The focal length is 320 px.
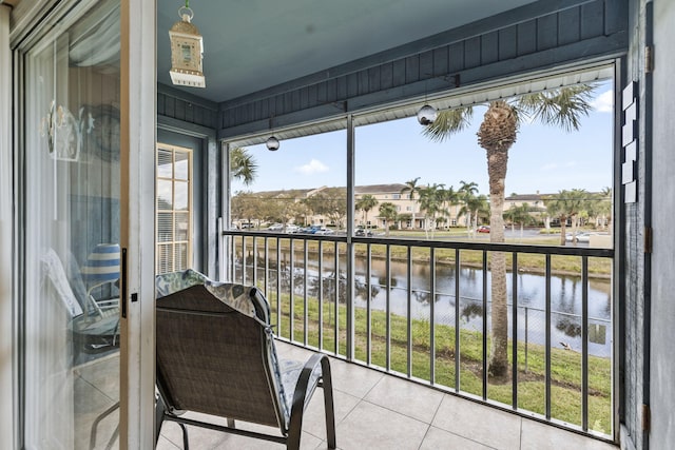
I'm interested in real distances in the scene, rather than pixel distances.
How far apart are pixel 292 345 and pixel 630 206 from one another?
2.83 m

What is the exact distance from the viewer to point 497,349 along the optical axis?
248 centimetres

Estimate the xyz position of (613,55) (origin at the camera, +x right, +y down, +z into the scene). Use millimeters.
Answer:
(1595, -982, 1850)

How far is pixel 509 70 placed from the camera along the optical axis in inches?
84.5

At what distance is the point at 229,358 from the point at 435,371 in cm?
187

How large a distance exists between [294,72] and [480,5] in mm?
1660

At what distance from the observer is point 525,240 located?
2.20 meters

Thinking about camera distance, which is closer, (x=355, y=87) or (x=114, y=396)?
(x=114, y=396)

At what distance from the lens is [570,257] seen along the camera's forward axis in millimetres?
2094

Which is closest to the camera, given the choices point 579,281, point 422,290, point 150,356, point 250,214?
point 150,356

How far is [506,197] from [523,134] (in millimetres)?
454

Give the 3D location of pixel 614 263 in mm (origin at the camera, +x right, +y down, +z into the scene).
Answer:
(1623, 229, 1875)

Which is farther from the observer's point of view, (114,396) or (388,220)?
(388,220)

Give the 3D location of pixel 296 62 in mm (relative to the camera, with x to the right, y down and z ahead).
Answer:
(-365, -1461, 2877)

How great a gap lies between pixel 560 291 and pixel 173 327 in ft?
7.68

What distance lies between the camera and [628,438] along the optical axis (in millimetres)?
1689

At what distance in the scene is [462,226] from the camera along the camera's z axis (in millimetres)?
2441

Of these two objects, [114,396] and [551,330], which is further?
[551,330]

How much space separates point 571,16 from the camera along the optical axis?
6.42 ft

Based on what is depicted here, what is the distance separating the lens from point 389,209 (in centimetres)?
280

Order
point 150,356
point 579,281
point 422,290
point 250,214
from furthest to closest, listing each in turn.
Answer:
1. point 250,214
2. point 422,290
3. point 579,281
4. point 150,356

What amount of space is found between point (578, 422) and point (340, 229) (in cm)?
220

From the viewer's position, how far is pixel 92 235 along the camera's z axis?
1.07 meters
